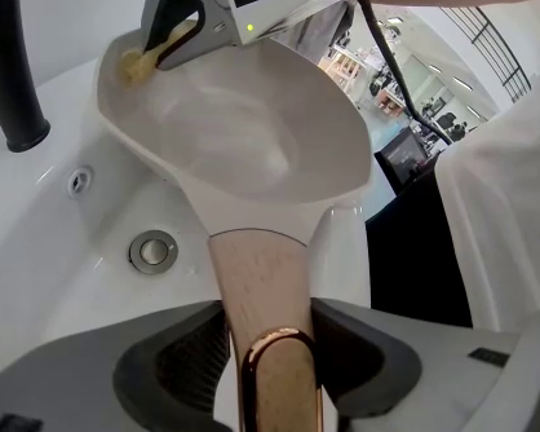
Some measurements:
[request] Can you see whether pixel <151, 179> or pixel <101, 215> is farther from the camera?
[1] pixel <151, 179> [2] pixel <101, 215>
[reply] 1
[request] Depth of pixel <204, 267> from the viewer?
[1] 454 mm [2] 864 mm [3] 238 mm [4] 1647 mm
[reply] 3
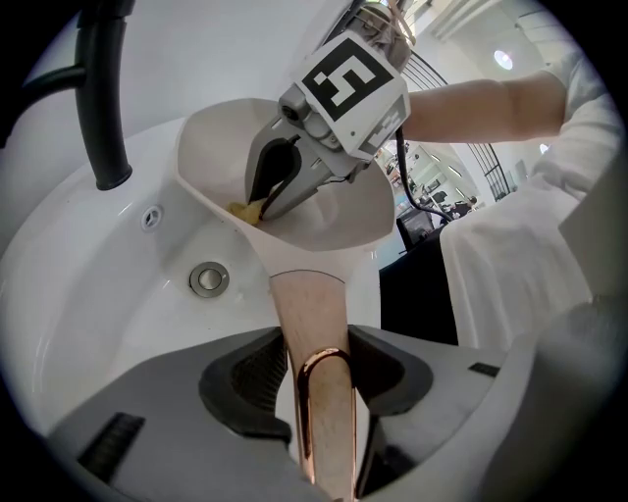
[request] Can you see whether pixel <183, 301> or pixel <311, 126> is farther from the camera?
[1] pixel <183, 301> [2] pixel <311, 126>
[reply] 1
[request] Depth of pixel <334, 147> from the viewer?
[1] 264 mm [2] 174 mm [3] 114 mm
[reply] 3
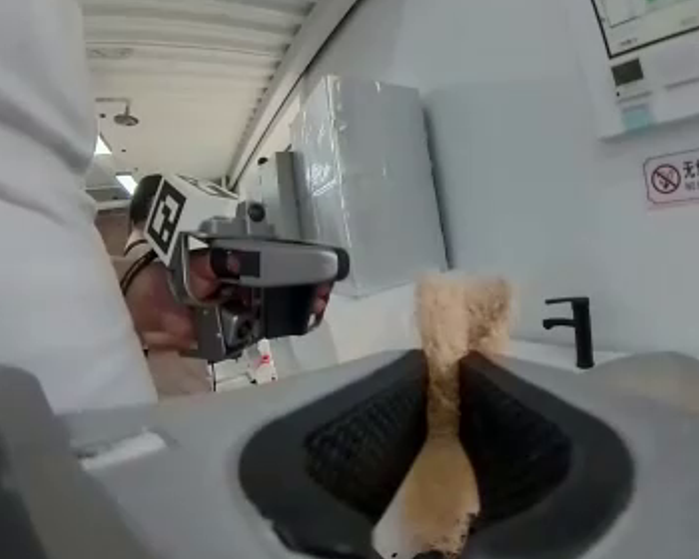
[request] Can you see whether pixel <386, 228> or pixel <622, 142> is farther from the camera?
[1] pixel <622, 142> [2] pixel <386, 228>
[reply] 2
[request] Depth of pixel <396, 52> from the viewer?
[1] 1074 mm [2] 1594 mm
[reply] 1
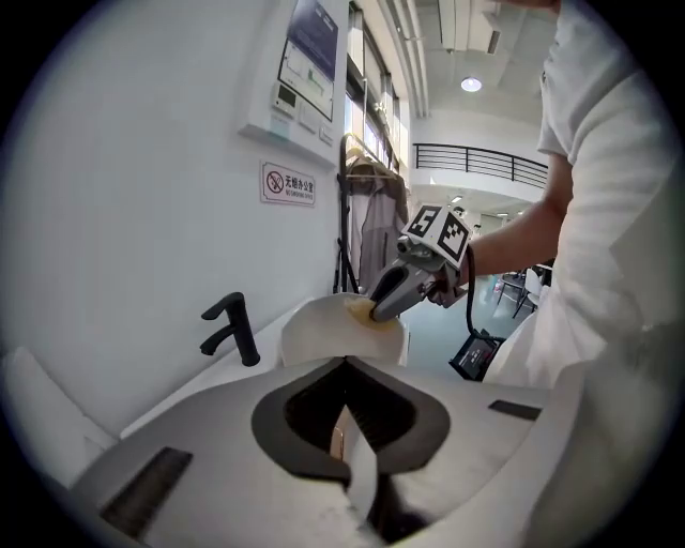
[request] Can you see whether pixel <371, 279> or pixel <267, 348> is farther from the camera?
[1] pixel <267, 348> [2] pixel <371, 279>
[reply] 2
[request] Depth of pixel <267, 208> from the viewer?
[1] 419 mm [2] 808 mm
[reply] 1
